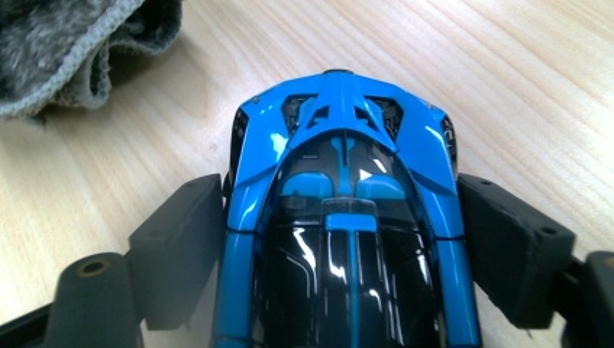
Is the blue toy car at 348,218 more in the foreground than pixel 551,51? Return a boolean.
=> true
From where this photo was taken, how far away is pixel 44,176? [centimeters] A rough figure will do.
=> approx. 11 cm
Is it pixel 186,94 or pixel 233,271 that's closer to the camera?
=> pixel 233,271
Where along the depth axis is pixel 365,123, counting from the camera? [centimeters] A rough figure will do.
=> approx. 8 cm
